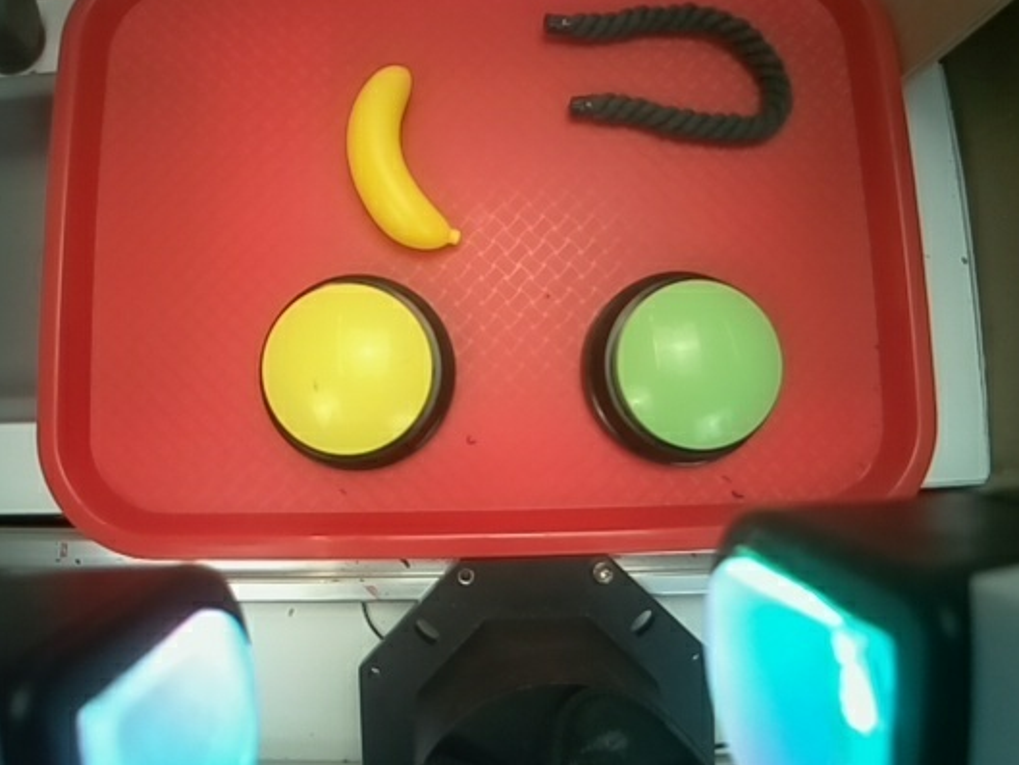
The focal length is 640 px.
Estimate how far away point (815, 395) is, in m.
0.293
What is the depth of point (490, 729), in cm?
19.6
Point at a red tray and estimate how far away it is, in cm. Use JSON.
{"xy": [189, 484], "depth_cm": 28.3}
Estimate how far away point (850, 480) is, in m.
0.290
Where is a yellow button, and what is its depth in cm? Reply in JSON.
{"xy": [357, 372], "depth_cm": 25.9}
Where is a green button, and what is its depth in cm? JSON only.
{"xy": [690, 367], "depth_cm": 25.7}
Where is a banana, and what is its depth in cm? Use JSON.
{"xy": [395, 162], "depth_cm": 27.5}
